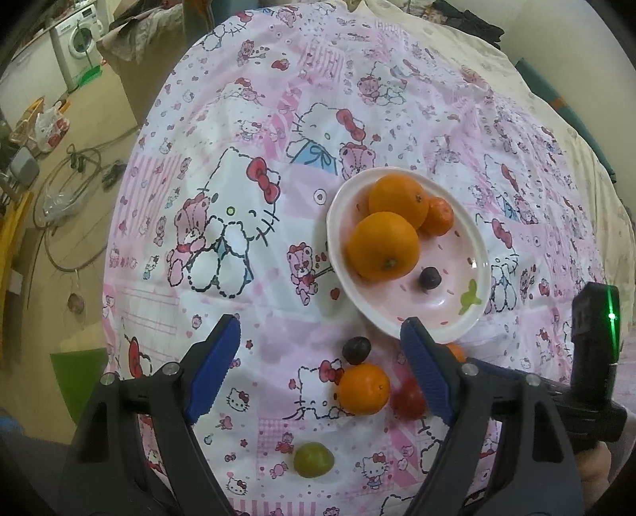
1. What's the camera depth reading for the green grape @ (x=314, y=461) (cm)? Roughly is fine.
13 cm
2. How wide is the small orange @ (x=382, y=246), so I know how far to open the claw (cm)? Roughly is fine.
6 cm
3. How far off is the small orange @ (x=382, y=246) from whoever took this picture (cm)? Roughly is fine.
18 cm
